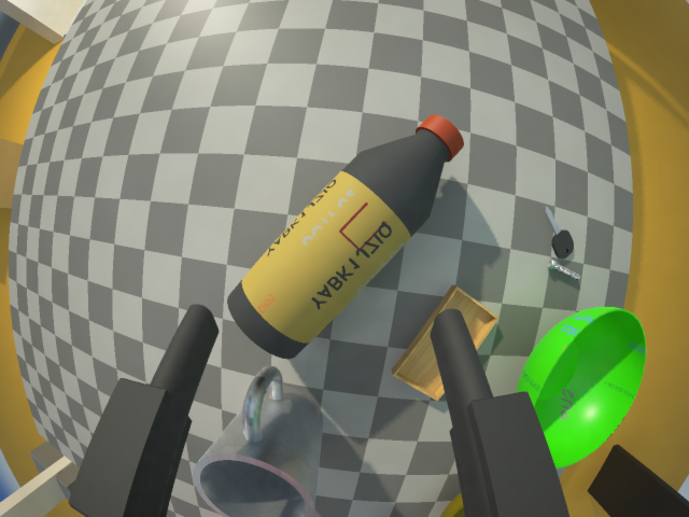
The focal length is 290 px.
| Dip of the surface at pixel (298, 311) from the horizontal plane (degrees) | 21 |
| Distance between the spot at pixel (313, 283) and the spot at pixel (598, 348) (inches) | 10.0 |
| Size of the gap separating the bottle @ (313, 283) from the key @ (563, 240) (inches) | 3.7 |
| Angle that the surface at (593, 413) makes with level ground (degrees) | 64 |
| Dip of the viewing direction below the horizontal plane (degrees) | 87 |
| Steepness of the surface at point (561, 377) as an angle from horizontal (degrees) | 0 |
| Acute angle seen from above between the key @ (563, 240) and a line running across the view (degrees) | 57 |
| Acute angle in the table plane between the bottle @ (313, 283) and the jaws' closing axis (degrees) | 47 |
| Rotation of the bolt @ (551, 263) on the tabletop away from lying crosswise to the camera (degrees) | 20 |
